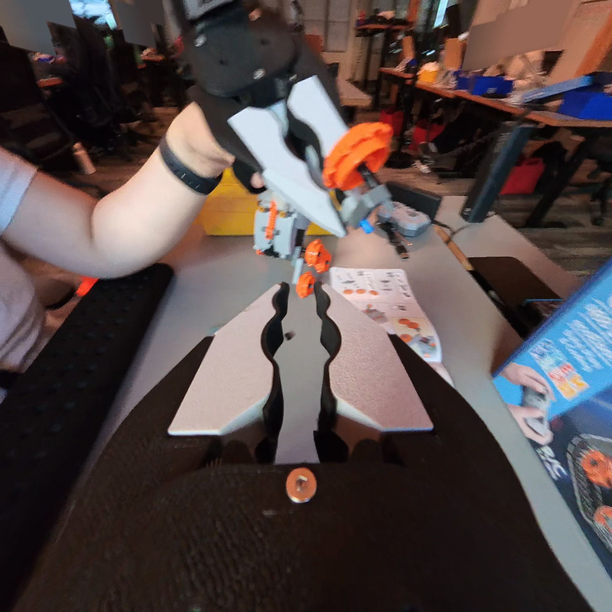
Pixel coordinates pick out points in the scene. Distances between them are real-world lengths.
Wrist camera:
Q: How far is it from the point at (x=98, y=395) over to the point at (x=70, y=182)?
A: Approx. 2890 mm.
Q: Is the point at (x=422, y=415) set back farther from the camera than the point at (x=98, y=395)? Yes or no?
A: No.
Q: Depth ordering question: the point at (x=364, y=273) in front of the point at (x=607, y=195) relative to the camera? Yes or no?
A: Yes.
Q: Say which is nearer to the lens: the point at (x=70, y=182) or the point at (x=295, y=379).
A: The point at (x=295, y=379).
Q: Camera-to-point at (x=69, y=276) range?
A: Approx. 593 mm.
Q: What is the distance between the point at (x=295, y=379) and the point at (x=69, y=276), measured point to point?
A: Approx. 630 mm.
